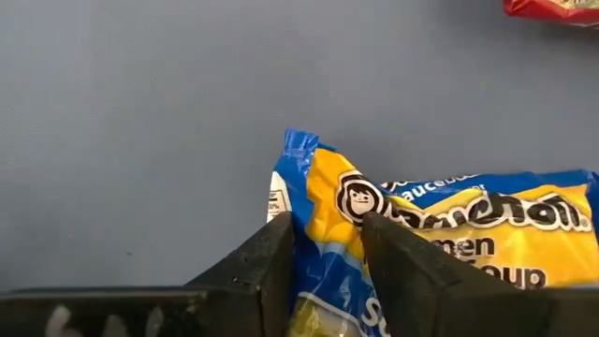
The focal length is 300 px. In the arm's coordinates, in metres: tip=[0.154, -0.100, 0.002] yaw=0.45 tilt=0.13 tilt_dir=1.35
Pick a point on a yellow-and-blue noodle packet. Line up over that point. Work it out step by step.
Yellow-and-blue noodle packet: at (515, 247)
Going straight down, the gripper lands at: (330, 224)
Offset right in the image: about 0.058 m
Offset up in the image: about -0.002 m
Image right, in the arm's axes = (cos(yaw), sin(yaw)) = (cos(0.45), sin(0.45)) = (0.900, 0.435)
Image up, in the arm's axes = (-sin(yaw), cos(yaw)) = (-0.435, 0.900)
Move = offset right * image right + offset up * image up = 0.058 * (0.900, 0.435) + (-0.002) * (-0.435, 0.900) = (0.053, 0.023) m
Target = tip + move = (0.154, -0.100) + (0.053, 0.023) = (0.207, -0.077) m
Length of the move = sqrt(0.053^2 + 0.023^2) = 0.058 m
Lined up to begin with (within 0.02 m)? 0.058 >= 0.02, so no
